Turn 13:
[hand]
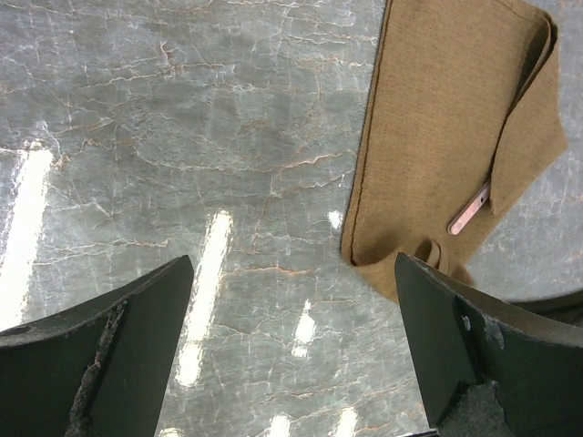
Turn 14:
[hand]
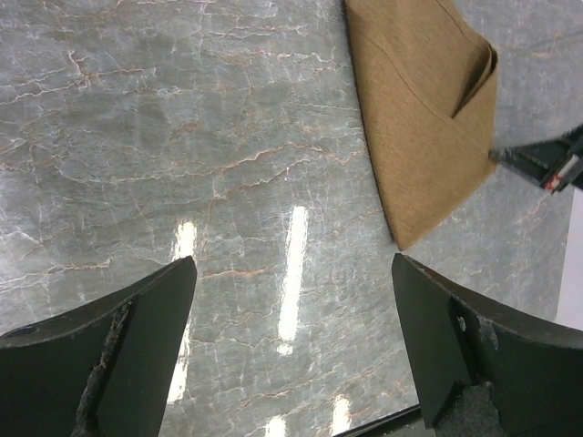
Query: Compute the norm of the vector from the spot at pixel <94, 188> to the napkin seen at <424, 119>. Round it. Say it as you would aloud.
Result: Fourteen inches
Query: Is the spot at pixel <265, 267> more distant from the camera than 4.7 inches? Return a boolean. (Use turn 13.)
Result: True
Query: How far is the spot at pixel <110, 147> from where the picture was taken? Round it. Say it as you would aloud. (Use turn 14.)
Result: Nine inches
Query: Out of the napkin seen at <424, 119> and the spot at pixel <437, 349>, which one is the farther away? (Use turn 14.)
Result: The napkin seen at <424, 119>
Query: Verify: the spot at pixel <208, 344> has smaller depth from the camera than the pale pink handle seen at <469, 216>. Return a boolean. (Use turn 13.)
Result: True
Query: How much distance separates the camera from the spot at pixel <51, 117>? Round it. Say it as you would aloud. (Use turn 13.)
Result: Eight inches
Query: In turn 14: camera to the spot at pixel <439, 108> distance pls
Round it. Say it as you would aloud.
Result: Seventeen inches
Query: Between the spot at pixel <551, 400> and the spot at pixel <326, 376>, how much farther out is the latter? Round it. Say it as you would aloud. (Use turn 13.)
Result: Eleven inches
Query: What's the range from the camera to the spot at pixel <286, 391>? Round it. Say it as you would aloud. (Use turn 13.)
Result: Thirteen inches
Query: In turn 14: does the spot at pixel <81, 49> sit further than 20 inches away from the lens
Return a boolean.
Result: False
